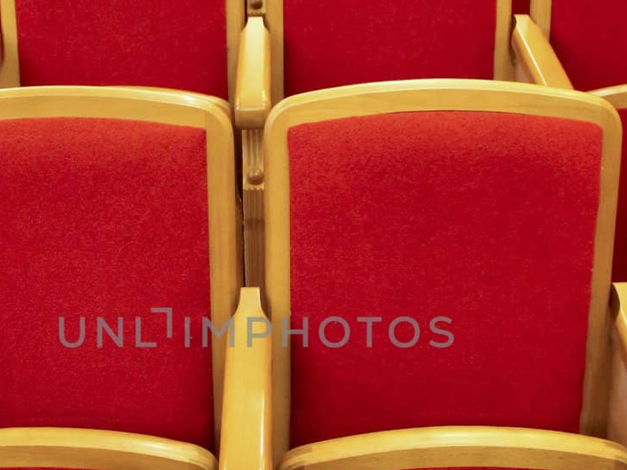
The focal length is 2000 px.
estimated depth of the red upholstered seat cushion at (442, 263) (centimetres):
315
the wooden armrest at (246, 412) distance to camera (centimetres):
300
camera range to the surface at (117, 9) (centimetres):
393
